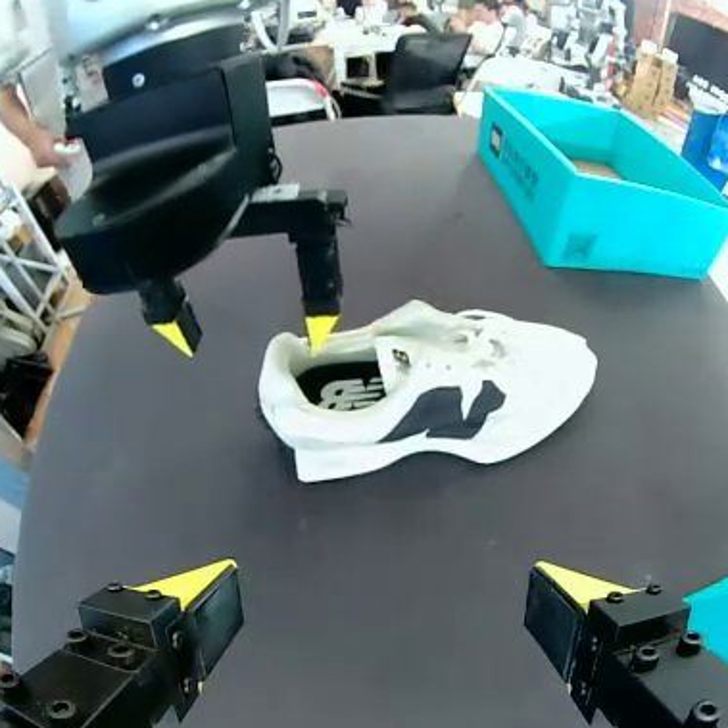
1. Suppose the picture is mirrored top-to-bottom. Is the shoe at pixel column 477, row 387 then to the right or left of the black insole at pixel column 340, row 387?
right
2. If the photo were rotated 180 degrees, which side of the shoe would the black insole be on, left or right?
right
